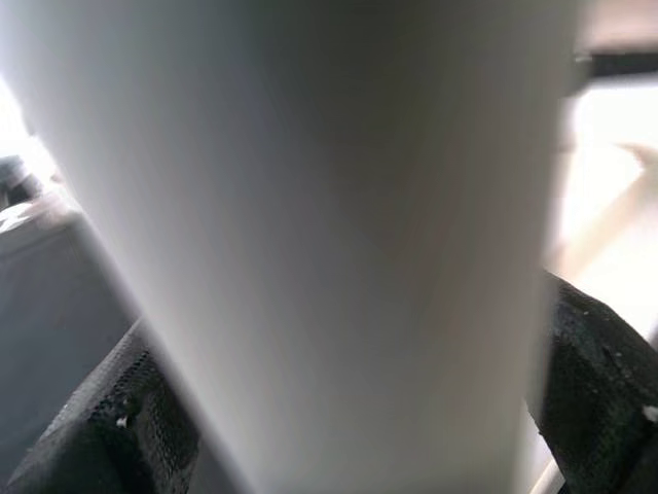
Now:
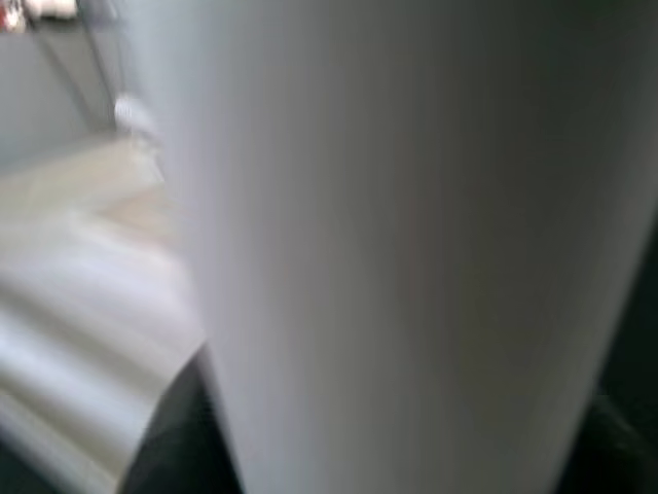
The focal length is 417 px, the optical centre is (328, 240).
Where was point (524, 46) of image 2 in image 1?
out of view
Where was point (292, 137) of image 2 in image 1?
out of view
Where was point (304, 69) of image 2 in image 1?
out of view
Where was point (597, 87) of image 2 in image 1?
out of view
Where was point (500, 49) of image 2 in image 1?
out of view
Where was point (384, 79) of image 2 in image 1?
out of view
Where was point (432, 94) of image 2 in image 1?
out of view
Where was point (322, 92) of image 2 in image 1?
out of view
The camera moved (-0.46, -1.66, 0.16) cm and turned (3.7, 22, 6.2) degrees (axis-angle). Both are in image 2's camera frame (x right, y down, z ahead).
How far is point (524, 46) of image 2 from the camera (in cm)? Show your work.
In image 1: out of view, so can't triangulate
Estimated depth ≈ 3.7 cm
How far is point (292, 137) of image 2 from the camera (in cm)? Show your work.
In image 1: out of view, so can't triangulate
Estimated depth ≈ 4.4 cm
